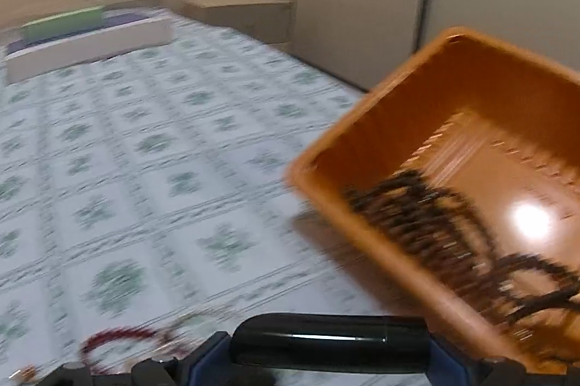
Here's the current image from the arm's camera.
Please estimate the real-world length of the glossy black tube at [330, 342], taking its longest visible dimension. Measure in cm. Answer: Approximately 7.1cm.
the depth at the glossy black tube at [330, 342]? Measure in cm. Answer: About 13.8cm.
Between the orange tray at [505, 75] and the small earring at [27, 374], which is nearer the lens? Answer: The small earring is nearer the lens.
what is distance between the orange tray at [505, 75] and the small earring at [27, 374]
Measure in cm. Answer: I'd say 41.2cm.
